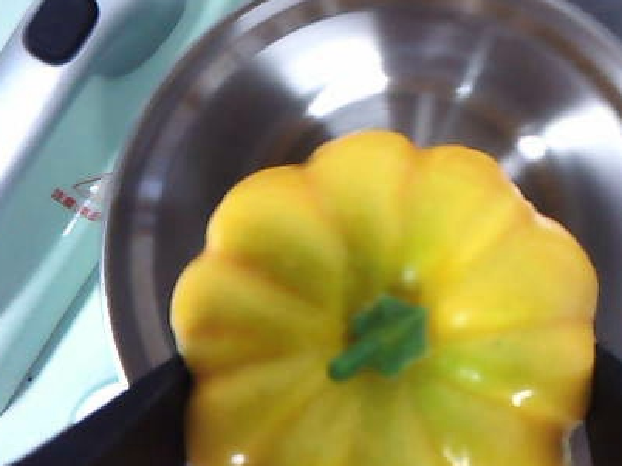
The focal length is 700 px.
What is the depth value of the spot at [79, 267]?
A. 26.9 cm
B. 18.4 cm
A
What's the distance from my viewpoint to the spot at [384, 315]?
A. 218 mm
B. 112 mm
B
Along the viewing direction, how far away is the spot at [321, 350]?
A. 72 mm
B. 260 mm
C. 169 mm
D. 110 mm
D
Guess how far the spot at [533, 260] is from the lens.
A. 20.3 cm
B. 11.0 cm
B
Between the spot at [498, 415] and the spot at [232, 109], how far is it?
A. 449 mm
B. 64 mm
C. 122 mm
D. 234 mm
C
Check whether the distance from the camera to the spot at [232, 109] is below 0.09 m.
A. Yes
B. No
B
